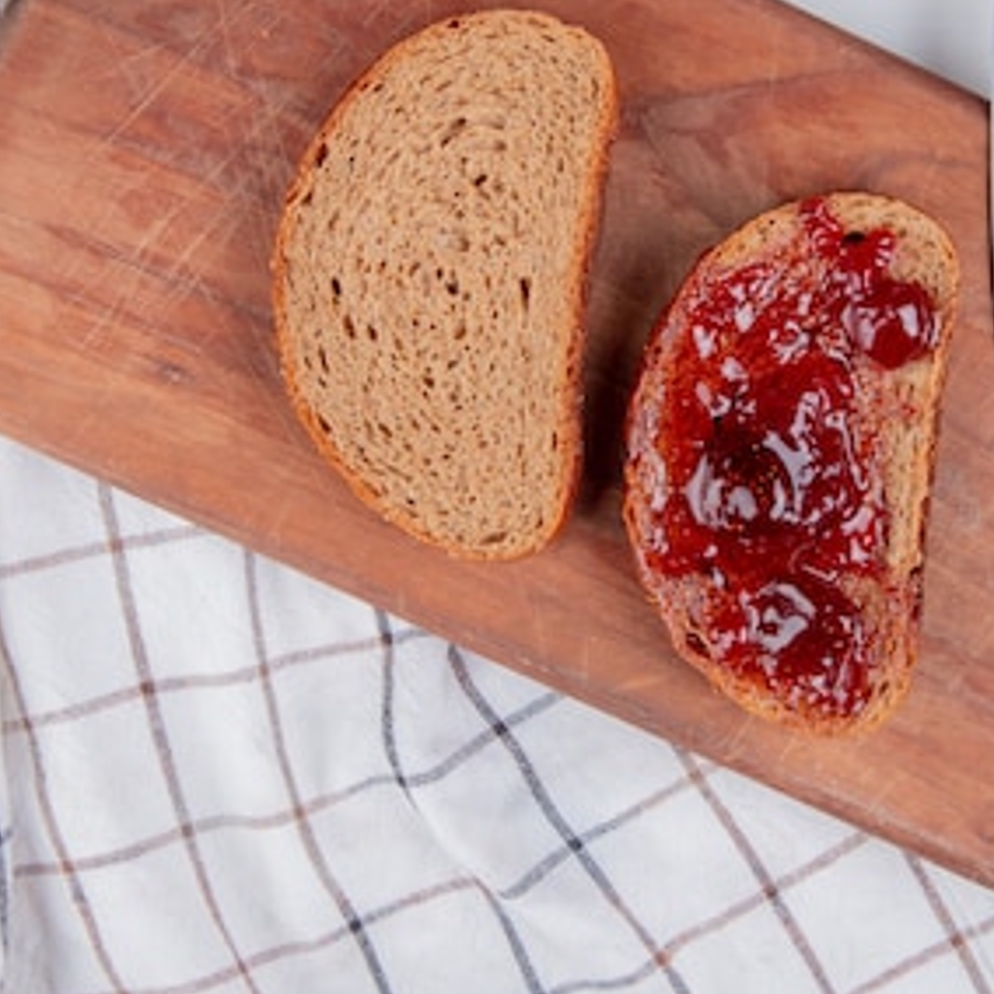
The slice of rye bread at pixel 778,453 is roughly 0.060 metres across.
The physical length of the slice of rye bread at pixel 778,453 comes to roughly 0.103 metres.
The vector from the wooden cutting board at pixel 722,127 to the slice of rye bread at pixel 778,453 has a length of 0.074 metres.
